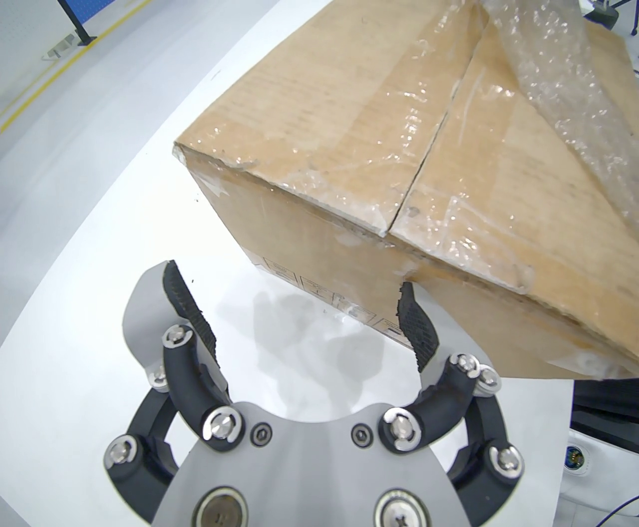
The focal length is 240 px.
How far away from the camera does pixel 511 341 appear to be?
0.12 m

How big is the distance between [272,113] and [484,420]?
0.16m

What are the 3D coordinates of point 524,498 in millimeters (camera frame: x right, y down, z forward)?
(184, 197, 176)

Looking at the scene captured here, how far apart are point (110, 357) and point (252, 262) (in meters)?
0.18

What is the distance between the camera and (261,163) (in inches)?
4.40

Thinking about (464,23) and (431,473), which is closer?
(431,473)

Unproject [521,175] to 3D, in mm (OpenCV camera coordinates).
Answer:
(101, -45, 108)

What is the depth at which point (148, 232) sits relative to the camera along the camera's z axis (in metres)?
0.29

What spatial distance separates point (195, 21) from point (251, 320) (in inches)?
109.66

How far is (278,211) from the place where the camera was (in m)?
0.13

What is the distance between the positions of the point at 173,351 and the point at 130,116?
1.97 m

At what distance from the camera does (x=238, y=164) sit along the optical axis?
112 mm

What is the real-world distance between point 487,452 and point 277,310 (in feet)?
0.68

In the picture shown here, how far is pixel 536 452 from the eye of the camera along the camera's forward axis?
0.19 m

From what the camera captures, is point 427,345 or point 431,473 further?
point 427,345

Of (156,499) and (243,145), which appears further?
(243,145)

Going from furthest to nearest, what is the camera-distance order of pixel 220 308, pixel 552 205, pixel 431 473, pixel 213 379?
pixel 220 308 > pixel 552 205 > pixel 213 379 > pixel 431 473

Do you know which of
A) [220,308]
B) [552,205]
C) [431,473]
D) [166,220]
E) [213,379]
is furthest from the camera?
[166,220]

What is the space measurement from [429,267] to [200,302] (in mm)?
232

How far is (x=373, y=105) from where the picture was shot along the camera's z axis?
0.13 meters

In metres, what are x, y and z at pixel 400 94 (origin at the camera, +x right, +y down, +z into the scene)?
(0.050, -0.097, 0.129)

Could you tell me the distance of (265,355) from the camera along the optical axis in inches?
9.23

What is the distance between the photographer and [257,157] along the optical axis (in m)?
0.11
